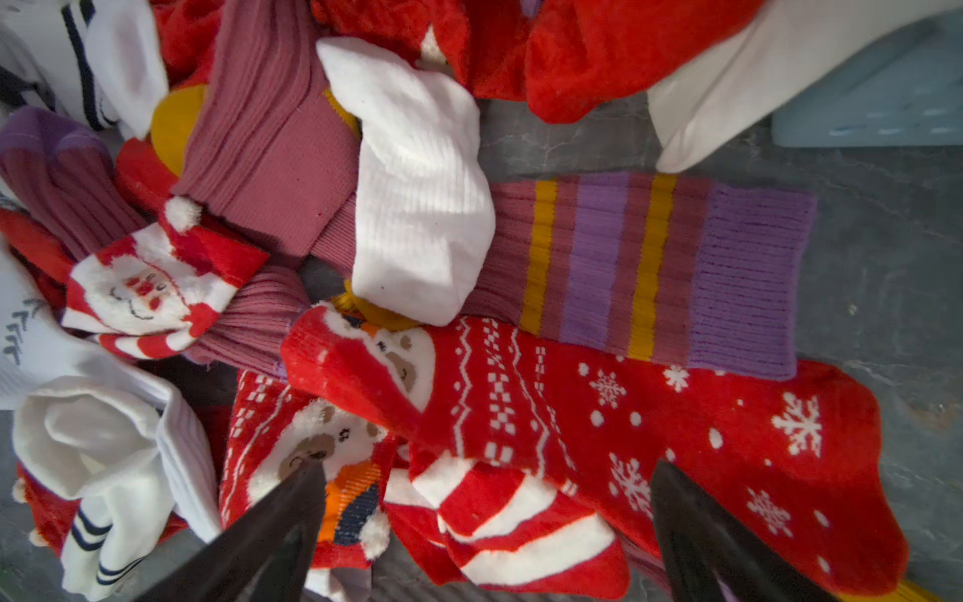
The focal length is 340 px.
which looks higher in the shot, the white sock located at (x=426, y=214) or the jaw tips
The white sock located at (x=426, y=214)
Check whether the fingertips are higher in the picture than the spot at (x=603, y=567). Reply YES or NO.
YES
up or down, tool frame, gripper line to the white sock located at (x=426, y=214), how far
5.0 cm up
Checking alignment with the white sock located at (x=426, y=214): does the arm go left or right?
Left
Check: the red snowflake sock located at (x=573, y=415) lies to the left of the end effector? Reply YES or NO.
NO
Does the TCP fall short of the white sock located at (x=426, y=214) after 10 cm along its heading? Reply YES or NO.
NO
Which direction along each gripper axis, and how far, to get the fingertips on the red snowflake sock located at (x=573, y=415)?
3.8 cm right, 2.2 cm down, 4.7 cm forward
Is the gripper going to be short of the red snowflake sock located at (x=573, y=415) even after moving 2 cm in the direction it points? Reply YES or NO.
YES
